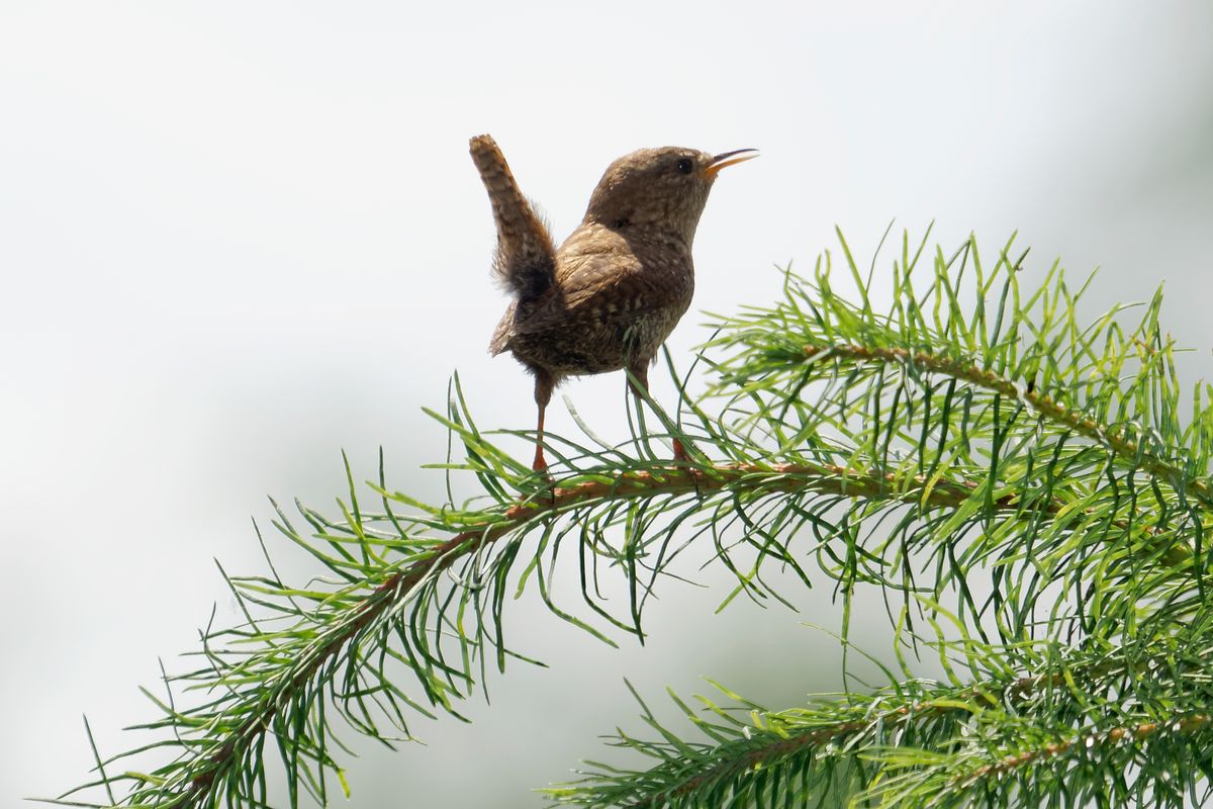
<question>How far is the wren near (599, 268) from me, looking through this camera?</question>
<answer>37.9 centimetres</answer>
